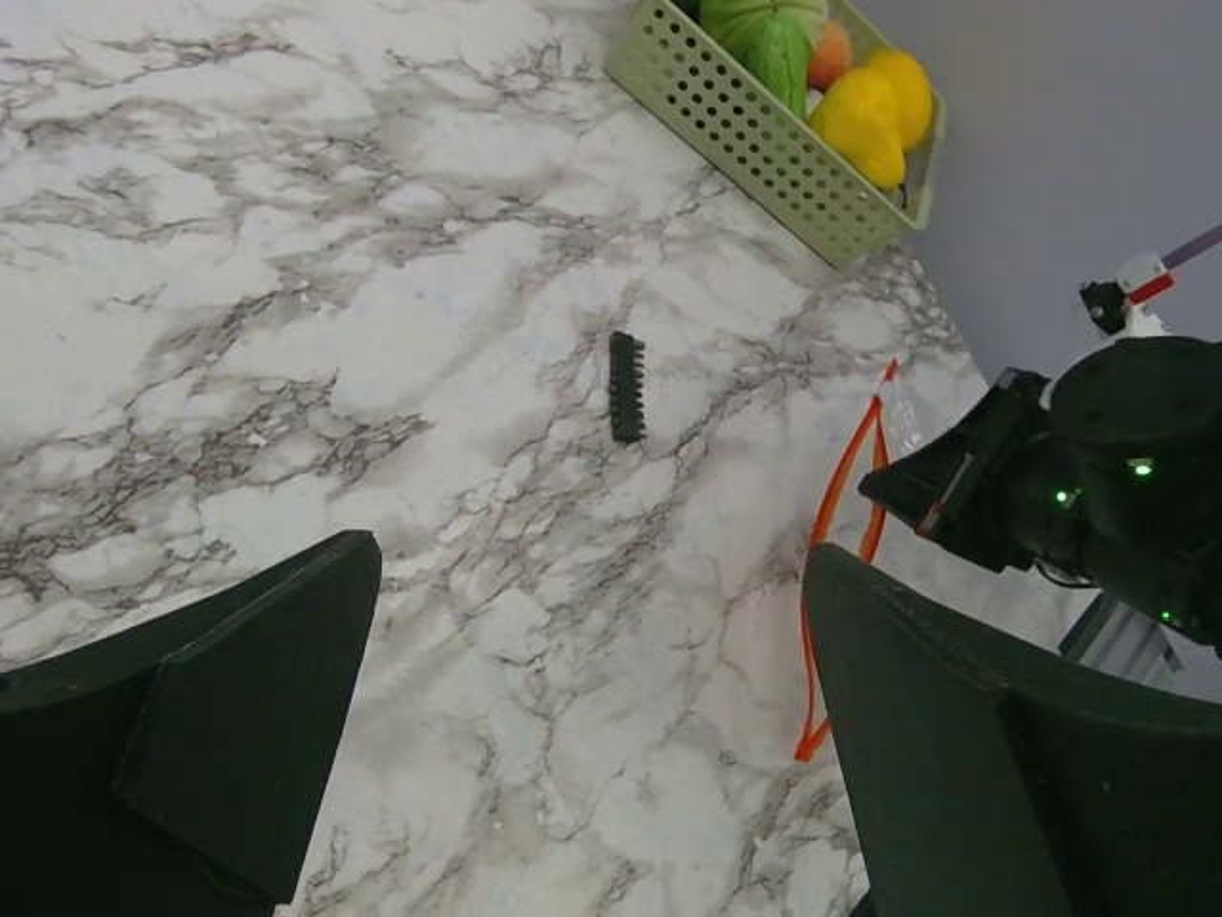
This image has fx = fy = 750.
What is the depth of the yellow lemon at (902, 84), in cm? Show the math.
Real size ~ 7.9 cm
Edges: (887, 50), (924, 134)
Apparent size = sqrt((924 - 887)**2 + (134 - 50)**2) = 92 px
Depth = focal length * real size / apparent size = 750 * 7.9 / 92 = 64.4 cm
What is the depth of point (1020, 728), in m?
0.069
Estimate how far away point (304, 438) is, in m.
0.379
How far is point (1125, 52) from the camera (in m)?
0.602
